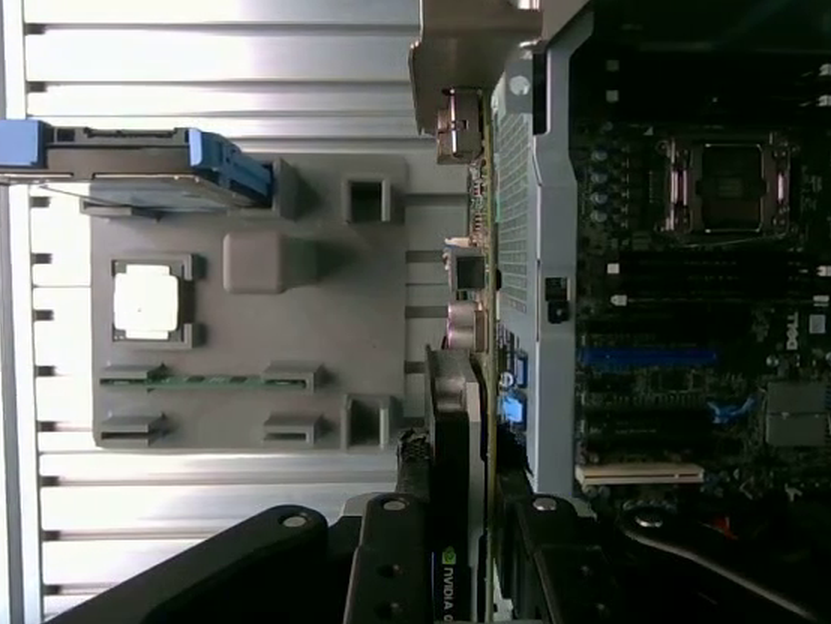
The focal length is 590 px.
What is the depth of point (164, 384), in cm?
39.1
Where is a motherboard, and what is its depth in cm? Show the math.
Location: (744, 182)
Edge pixels: (742, 56), (742, 500)
Apparent size = 500 − 56 = 444 px
True size ≈ 31.0 cm
Distance = focal length × true size ÷ apparent size = 590 × 31.0 ÷ 444 = 41.2 cm
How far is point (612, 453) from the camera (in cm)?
41.2
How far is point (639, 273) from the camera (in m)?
0.403
